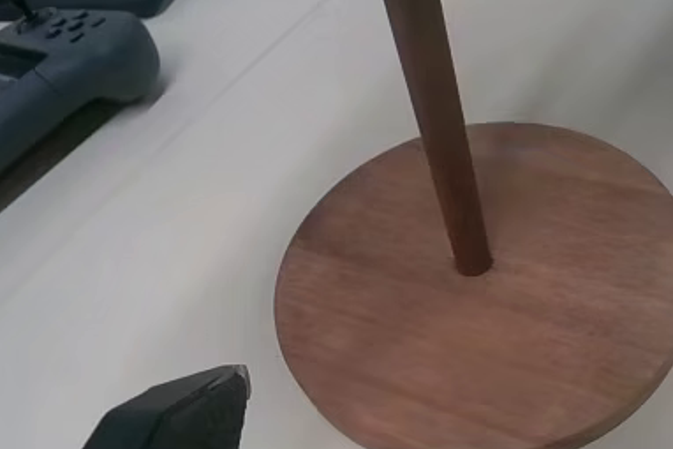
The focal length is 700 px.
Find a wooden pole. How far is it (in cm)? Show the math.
Position in the image: (425, 74)
Edge pixels: (407, 89), (455, 77)
Span in pixels = sqrt((455 - 407)**2 + (89 - 77)**2) = 49 px
Physical span ~ 1.2 cm
Distance = focal length * physical span / span in pixels = 700 * 1.2 / 49 = 17.1 cm
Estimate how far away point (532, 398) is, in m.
0.197
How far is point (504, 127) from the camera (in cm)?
26.4
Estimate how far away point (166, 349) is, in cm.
24.8
